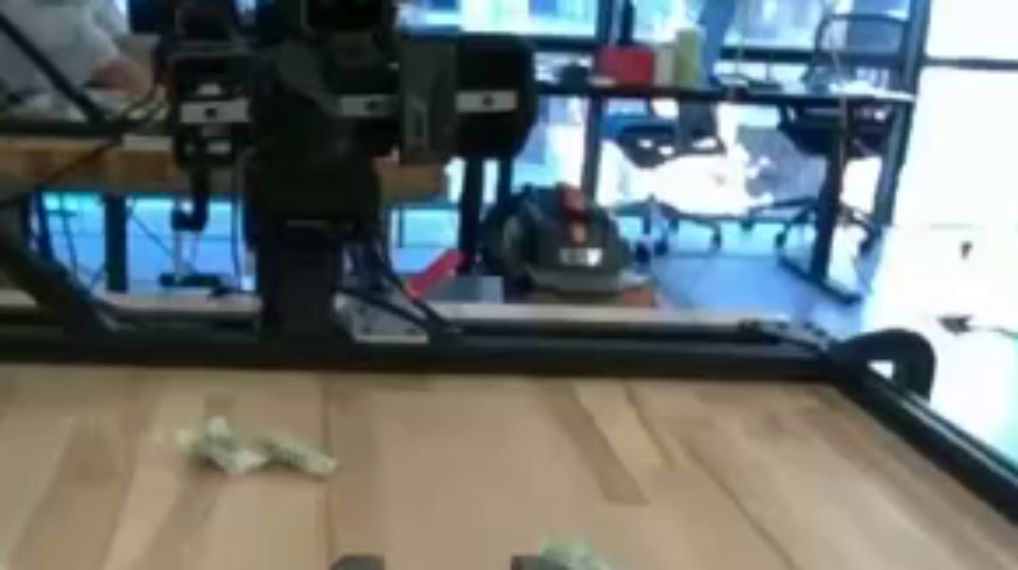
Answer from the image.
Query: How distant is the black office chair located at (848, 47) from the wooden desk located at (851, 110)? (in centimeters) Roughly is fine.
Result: 24 centimetres
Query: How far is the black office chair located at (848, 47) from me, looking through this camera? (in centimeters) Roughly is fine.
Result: 402 centimetres
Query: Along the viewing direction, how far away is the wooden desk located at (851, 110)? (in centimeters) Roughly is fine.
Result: 397 centimetres
